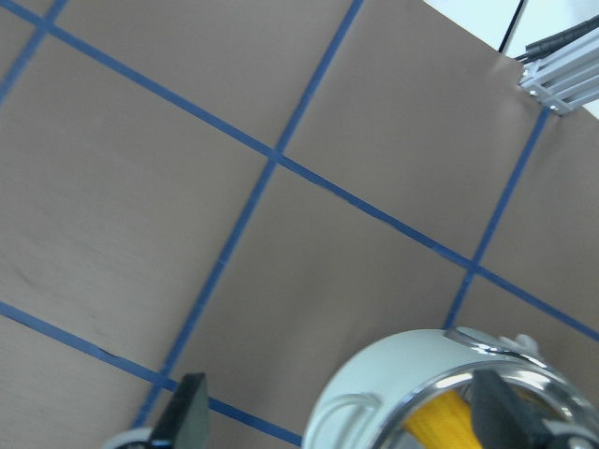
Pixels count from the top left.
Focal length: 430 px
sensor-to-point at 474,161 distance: 481 mm
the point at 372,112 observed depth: 460 mm
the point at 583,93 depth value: 470 mm
